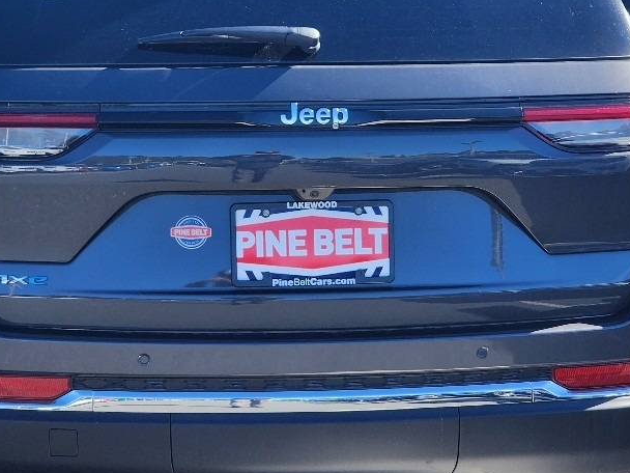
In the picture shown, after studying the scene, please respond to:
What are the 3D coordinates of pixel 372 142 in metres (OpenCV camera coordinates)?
(0.12, -0.19, 2.92)

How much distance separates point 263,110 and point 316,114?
0.11 metres

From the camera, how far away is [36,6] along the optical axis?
9.84ft

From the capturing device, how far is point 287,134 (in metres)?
2.90

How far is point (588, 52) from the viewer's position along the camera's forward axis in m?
3.04

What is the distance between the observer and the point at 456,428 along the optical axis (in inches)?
116

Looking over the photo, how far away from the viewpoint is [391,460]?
2.95m

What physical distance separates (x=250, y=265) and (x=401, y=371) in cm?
37

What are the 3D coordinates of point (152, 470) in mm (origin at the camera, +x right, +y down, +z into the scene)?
(-327, 470, 2940)

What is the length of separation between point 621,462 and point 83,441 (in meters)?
1.11

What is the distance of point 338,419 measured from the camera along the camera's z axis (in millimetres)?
2922

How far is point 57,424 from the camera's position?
2926mm

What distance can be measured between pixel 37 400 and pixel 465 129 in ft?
3.36

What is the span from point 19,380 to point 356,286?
706 millimetres

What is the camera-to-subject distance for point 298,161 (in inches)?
114

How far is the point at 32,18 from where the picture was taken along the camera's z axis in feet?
9.79

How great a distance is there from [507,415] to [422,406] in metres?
0.17

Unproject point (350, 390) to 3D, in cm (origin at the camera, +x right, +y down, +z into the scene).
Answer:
(7, 31, 293)
